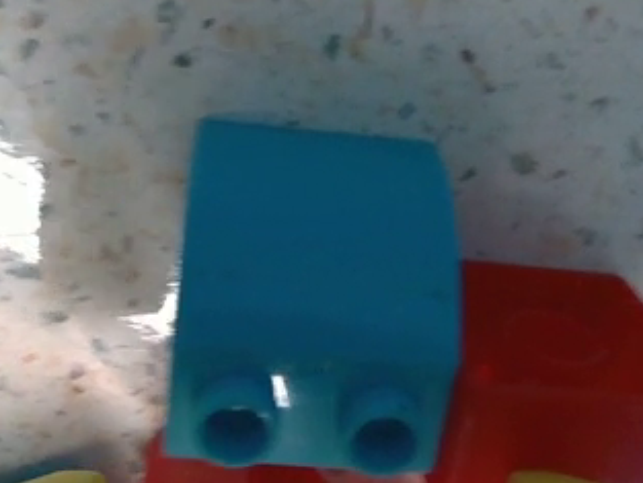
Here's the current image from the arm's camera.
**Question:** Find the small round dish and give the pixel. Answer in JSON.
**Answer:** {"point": null}

**Question:** Find the light blue brick. Give the pixel, then the depth in centimetres. Answer in JSON.
**Answer:** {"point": [321, 294], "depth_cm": 8.7}

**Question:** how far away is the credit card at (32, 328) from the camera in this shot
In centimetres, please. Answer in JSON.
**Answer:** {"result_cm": null}

